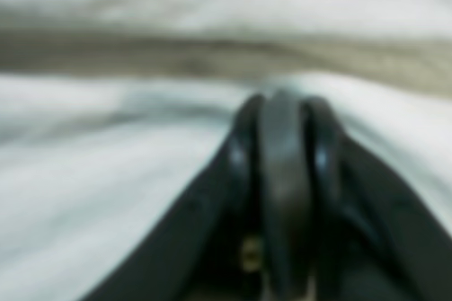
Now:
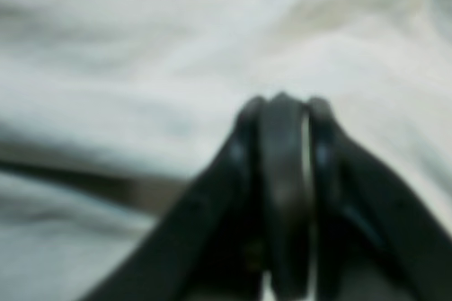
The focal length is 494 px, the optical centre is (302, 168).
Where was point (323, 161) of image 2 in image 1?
on the gripper
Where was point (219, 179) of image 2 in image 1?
on the gripper
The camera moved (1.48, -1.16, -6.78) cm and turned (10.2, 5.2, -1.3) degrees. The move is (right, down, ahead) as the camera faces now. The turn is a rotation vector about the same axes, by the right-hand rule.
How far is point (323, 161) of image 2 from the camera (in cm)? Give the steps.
Same point in image 1: it moves with the camera, so can't triangulate
Depth ≈ 9.3 cm
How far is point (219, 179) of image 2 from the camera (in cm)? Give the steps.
Same point in image 1: it moves with the camera, so can't triangulate
Depth ≈ 9.0 cm
